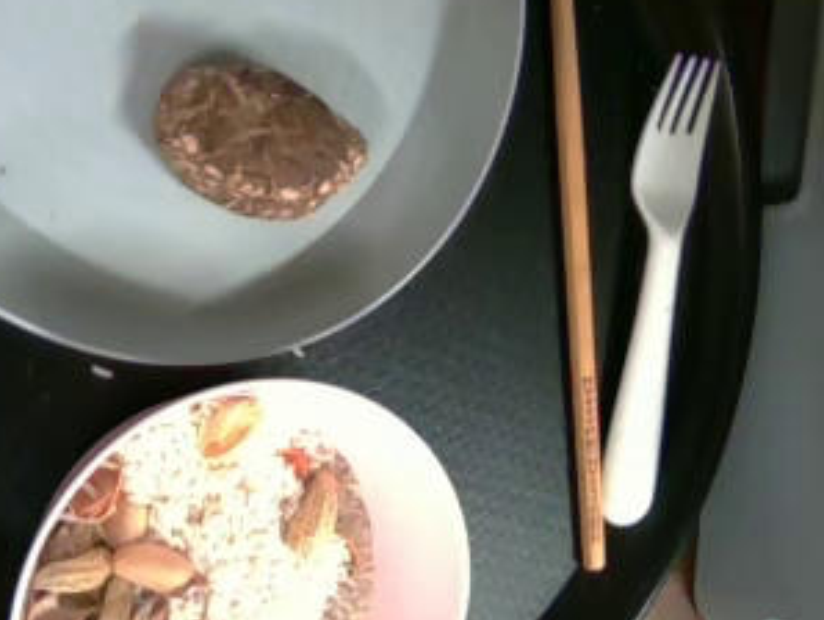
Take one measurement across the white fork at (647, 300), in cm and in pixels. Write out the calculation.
Physical size ~ 16.2 cm
Edges: (613, 524), (686, 56)
Size in pixels = sqrt((686 - 613)**2 + (524 - 56)**2) = 474 px
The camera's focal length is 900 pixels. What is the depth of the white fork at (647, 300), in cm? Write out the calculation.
Depth = focal length * physical size / size in pixels = 900 * 16.2 / 474 = 30.8 cm
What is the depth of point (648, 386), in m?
0.32
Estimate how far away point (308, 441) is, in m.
0.26
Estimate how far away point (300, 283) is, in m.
0.25
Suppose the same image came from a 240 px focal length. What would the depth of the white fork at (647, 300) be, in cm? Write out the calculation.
Depth = focal length * physical size / size in pixels = 240 * 16.2 / 474 = 8.2 cm
